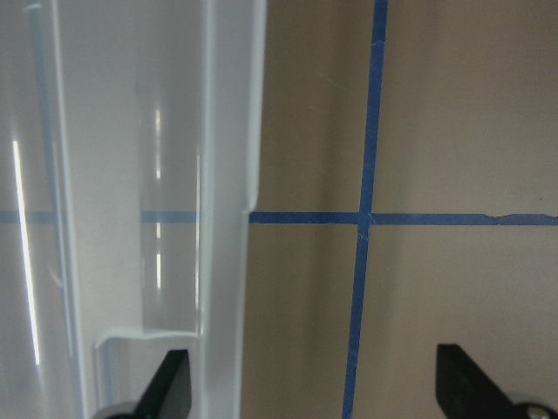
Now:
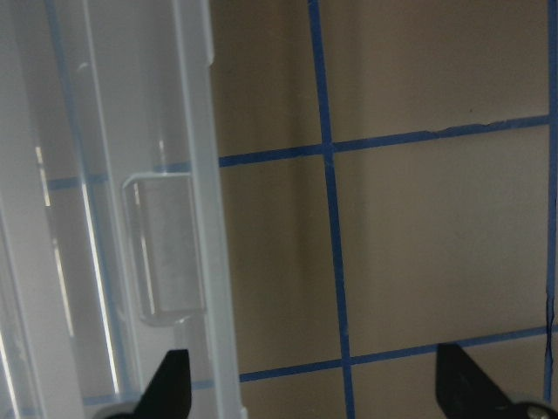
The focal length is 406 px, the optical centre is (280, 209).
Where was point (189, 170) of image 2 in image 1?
[196, 221]
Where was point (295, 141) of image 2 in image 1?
[327, 205]
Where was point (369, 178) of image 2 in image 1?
[406, 258]
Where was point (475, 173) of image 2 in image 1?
[529, 269]
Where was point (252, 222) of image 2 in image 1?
[261, 289]
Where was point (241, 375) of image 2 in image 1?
out of view
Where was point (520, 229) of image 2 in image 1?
out of view
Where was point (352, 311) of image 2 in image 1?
[359, 398]
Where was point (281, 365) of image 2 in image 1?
out of view
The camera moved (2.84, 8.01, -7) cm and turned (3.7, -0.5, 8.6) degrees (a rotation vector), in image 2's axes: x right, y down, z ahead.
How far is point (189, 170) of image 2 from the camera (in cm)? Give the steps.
In image 1: (196, 221)
Lens distortion: small
Corrected for the turn = (196, 221) rotated by (-3.7, 0.5, -8.6) degrees = (204, 259)
Parallax in y = 259 - 170 = 89 px
Pixels from centre = 259 - 209 = 50 px
Depth = (focal length × move down - pixels from centre × move ahead) / parallax = (406 × 8.01 - 50 × (-7)) / 89 = (3252.06 - (-350)) / 89 = 3602.06 / 89 = 40.5 cm
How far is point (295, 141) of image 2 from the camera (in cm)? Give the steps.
In image 1: (327, 205)
Lens distortion: small
Corrected for the turn = (327, 205) rotated by (-3.7, 0.5, -8.6) degrees = (331, 224)
Parallax in y = 224 - 141 = 83 px
Pixels from centre = 224 - 209 = 15 px
Depth = (focal length × move down - pixels from centre × move ahead) / parallax = (406 × 8.01 - 15 × (-7)) / 83 = (3252.06 - (-105)) / 83 = 3357.06 / 83 = 40.4 cm
